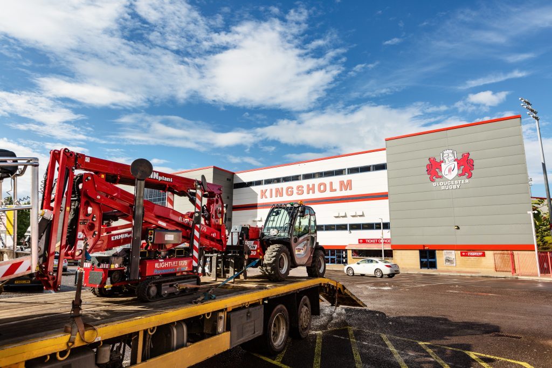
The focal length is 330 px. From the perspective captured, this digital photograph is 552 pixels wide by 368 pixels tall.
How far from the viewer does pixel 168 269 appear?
6.25 metres

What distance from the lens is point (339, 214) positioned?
3903 centimetres

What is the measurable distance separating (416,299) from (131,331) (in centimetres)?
1313

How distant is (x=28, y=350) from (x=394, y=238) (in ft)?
115

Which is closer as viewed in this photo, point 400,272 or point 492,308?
point 492,308

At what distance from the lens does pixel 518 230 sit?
2914 centimetres

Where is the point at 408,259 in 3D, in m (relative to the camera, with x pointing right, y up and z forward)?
(13.49, -7.71, 33.44)

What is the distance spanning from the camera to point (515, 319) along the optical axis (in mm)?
10125

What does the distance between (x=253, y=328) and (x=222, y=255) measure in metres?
3.08

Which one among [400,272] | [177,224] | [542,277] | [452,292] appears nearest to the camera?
[177,224]

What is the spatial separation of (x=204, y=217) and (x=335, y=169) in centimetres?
3364

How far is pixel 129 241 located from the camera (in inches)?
255

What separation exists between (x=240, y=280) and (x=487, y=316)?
26.9 ft

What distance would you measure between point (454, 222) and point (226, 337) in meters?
32.2

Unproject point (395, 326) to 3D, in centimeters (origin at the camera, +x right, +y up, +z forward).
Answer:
(338, -403, 929)

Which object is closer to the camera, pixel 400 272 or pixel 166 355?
pixel 166 355

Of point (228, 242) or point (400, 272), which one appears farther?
point (400, 272)

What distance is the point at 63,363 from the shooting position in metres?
3.26

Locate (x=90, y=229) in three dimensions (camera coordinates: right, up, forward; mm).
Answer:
(-3214, -795, 5719)

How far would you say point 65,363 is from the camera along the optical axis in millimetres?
3281

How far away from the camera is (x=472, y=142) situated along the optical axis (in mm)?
31953

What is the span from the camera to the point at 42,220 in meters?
4.98

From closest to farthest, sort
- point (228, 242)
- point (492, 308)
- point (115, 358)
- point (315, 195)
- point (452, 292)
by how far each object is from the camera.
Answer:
point (115, 358) → point (228, 242) → point (492, 308) → point (452, 292) → point (315, 195)
